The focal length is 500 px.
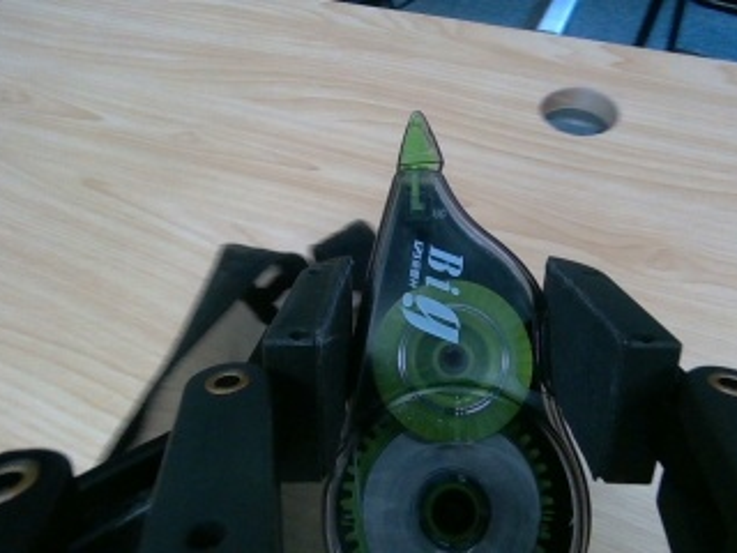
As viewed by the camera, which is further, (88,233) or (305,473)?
(88,233)

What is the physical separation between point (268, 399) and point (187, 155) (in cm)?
30.6

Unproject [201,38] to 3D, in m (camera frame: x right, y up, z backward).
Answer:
(-0.138, 0.198, -0.422)

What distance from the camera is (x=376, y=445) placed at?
0.08 m

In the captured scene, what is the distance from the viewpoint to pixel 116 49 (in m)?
0.43

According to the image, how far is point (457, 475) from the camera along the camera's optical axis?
7.5cm

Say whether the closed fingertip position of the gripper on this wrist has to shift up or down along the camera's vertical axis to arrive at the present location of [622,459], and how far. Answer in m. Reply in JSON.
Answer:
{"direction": "down", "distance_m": 0.021}

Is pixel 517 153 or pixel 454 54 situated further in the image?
pixel 454 54

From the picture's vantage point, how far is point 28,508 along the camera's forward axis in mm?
52

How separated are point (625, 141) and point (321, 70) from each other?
220 millimetres

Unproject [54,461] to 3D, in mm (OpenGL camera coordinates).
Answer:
(-35, -21, -58)

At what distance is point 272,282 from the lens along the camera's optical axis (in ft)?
0.63

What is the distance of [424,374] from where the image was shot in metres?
0.08

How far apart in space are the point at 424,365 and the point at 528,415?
0.059 ft

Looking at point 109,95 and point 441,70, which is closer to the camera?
point 441,70

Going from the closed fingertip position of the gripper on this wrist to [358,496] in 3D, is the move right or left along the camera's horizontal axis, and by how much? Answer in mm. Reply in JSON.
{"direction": "left", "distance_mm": 17}

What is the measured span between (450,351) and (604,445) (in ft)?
0.09

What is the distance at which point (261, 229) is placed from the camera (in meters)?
0.29

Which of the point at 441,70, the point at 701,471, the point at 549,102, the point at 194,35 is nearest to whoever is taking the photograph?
the point at 701,471

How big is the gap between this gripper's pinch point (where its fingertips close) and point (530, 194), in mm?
196

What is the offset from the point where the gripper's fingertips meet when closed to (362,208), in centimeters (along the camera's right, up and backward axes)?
(-1.8, 4.6, -18.0)

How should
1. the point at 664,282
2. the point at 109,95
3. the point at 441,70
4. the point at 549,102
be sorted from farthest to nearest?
the point at 109,95 → the point at 441,70 → the point at 549,102 → the point at 664,282

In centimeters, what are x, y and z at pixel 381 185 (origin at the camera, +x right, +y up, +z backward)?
(0.8, 5.4, -30.1)

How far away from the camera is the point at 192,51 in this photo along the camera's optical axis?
1.347 ft

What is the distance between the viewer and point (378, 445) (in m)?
0.08

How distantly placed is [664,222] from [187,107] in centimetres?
32.3

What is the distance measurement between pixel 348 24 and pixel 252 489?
42.7 centimetres
